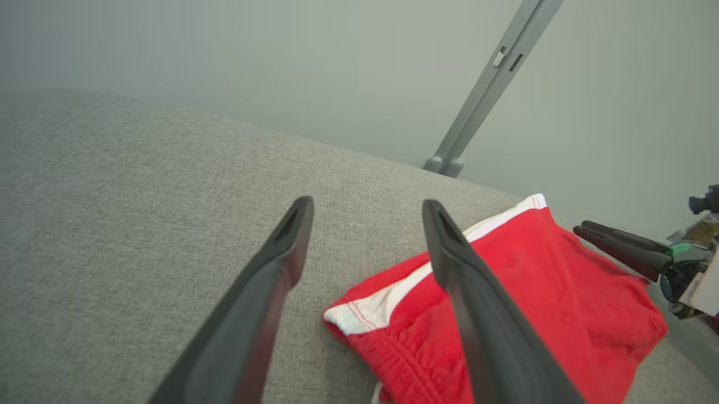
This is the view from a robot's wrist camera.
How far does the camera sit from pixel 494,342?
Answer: The camera is 6.2 centimeters from pixel 494,342.
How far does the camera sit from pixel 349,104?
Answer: The camera is 51.8 centimeters from pixel 349,104.
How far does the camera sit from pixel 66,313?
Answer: The camera is 11.8 centimeters from pixel 66,313.
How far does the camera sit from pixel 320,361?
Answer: The camera is 13.8 centimeters from pixel 320,361.
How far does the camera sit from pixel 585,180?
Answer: The camera is 68.3 centimeters from pixel 585,180.
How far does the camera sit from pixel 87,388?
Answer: The camera is 10.3 centimeters from pixel 87,388.
